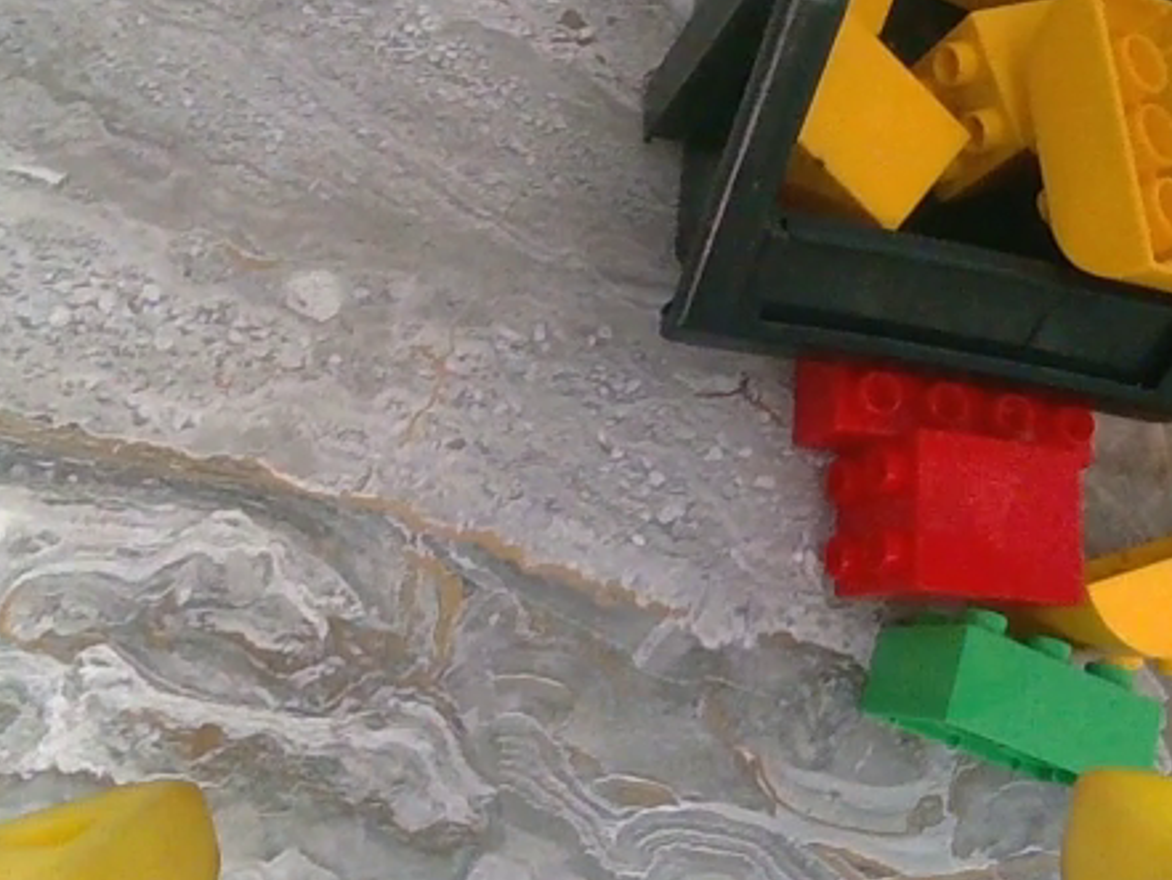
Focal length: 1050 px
Input: What's the end-to-end length of the red brick located at (x=958, y=509)? Report lengths in cm. Round it. Write numbers in words.
Output: Five centimetres
Input: 2 centimetres of clearance, enough for the red brick located at (x=958, y=509)? Yes or no?
Output: No
Input: If you measured straight from the red brick located at (x=958, y=509) to the black bin located at (x=926, y=309) with a ruler, what would you get? Report lengths in cm. Round it. Write numbers in words.
Output: Four centimetres
